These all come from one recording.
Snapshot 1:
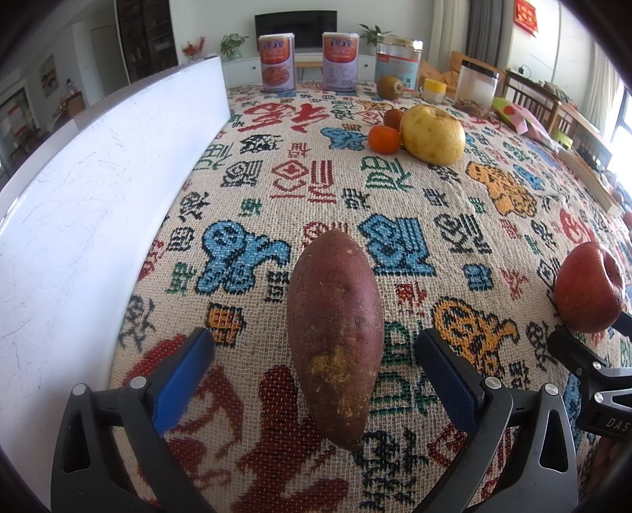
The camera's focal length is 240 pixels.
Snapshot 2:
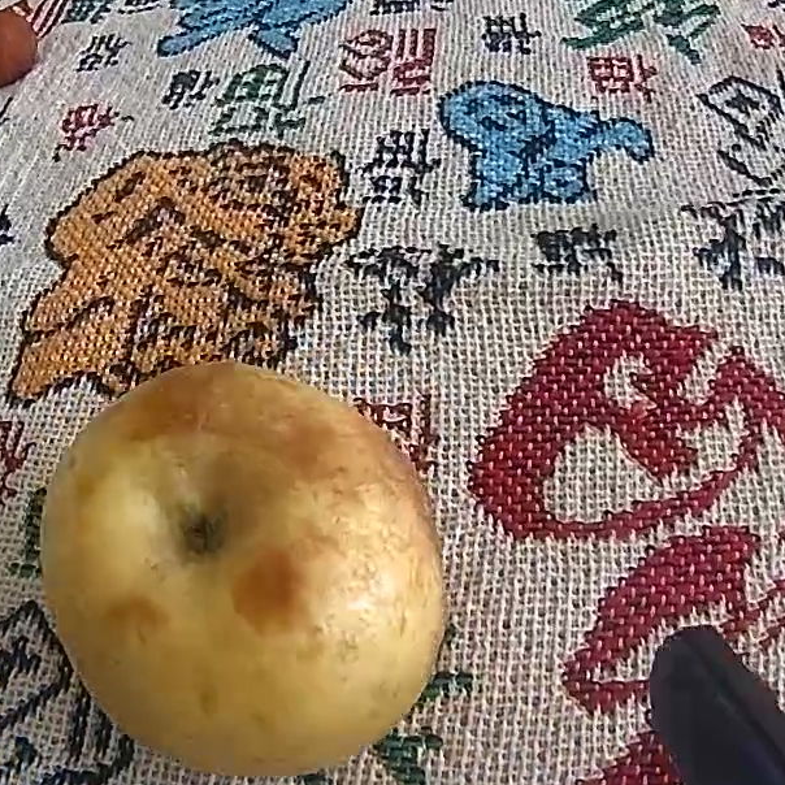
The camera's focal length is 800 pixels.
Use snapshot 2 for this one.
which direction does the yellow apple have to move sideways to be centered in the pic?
right

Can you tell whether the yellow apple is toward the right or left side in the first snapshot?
right

